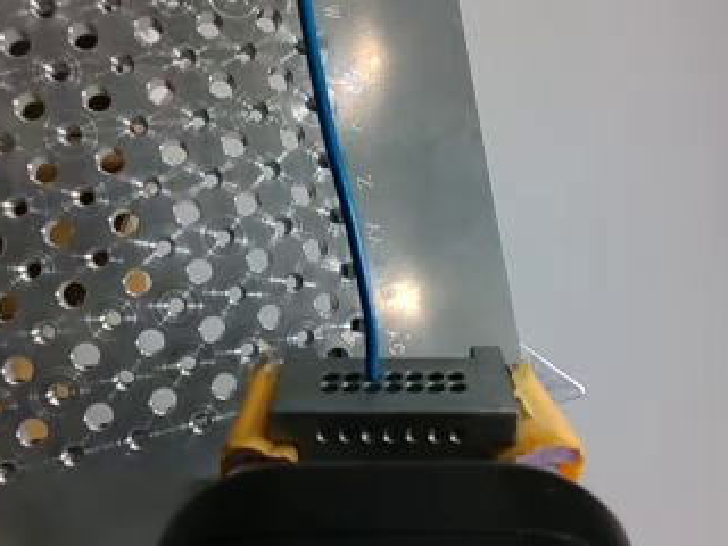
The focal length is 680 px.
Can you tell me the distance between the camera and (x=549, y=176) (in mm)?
937

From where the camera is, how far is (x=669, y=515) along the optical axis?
3.259ft

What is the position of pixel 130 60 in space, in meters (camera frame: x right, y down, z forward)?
(-0.076, -0.069, 0.229)

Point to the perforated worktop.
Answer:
[69, 228]

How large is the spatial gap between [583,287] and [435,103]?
2.479 feet

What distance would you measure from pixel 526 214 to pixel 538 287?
101 millimetres

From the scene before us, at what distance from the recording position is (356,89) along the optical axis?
0.815ft

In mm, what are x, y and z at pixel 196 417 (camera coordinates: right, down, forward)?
(-56, 49, 232)

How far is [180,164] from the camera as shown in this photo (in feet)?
0.761

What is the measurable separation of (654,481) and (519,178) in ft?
1.591

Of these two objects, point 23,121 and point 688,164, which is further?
point 688,164

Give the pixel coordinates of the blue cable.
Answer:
[344, 194]

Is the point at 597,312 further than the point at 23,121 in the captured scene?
Yes

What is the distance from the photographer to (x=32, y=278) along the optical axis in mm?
220

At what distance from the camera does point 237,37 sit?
9.35 inches

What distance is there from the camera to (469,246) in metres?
0.259

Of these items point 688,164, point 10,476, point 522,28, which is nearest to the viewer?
point 10,476

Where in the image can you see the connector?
(394, 394)

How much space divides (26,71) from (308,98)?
8.9cm

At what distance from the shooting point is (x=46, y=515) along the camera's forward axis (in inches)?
8.62
